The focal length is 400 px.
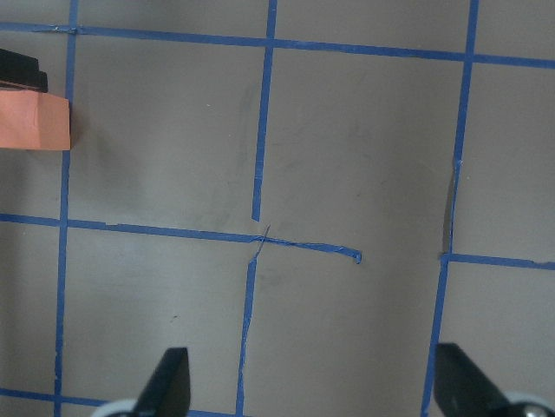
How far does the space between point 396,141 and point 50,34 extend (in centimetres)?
44.0

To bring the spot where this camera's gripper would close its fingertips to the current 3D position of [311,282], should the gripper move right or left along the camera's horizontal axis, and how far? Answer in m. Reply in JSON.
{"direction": "right", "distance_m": 0.029}

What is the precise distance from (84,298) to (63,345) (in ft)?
0.232

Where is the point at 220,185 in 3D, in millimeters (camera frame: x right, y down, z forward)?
(-71, -30, 496)

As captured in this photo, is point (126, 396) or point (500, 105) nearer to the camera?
point (500, 105)

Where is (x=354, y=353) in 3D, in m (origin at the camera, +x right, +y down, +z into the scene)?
(0.096, 0.181, 0.509)

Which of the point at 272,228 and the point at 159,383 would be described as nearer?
the point at 159,383

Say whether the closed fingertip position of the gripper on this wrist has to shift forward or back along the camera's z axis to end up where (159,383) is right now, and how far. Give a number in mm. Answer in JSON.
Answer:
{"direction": "back", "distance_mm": 41}

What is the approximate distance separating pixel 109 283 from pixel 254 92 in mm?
302

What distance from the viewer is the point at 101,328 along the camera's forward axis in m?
0.520

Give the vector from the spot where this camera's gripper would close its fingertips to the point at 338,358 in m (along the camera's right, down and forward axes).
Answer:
(0.064, 0.130, 0.350)

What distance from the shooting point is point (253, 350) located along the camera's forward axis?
514 millimetres

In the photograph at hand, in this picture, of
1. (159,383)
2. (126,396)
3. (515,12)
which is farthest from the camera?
(126,396)

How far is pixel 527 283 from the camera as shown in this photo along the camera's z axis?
49.1 cm

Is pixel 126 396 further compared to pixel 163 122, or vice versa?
pixel 126 396

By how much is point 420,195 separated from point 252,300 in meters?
0.243

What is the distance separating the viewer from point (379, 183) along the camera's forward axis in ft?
1.598

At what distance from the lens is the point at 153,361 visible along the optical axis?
1.711 feet

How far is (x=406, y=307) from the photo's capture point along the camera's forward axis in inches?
19.69

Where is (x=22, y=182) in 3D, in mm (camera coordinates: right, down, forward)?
(-324, -34, 508)

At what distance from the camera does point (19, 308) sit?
523 millimetres

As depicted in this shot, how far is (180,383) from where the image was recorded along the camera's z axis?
0.437ft

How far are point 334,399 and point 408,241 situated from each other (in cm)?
22.3

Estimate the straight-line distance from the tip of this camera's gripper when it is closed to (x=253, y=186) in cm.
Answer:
34.8

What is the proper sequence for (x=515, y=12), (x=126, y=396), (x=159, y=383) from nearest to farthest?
(x=159, y=383) < (x=515, y=12) < (x=126, y=396)

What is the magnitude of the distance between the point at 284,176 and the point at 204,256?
0.466 ft

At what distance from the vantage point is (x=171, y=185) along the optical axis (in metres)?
0.499
